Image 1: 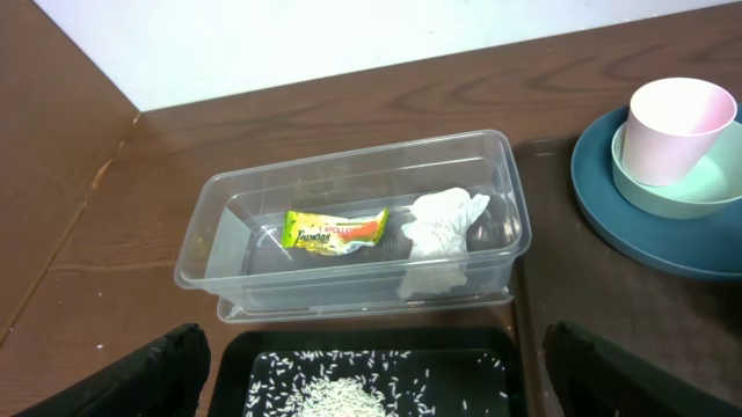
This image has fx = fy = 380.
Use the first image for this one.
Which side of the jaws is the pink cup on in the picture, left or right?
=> right
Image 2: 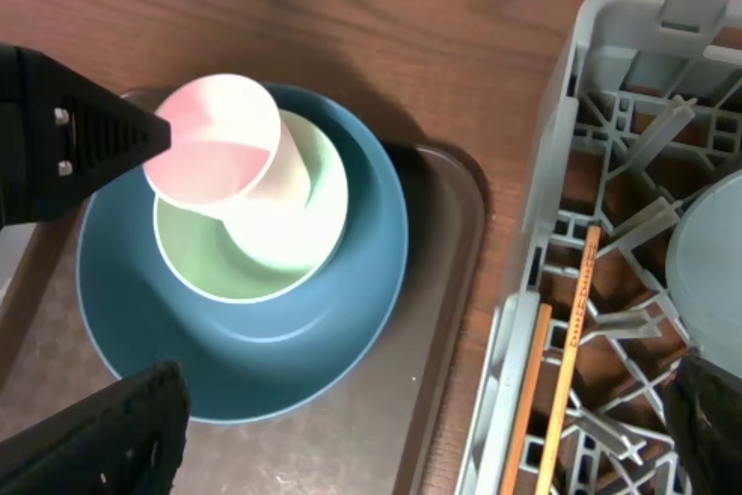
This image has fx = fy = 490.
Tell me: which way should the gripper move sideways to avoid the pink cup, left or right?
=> right
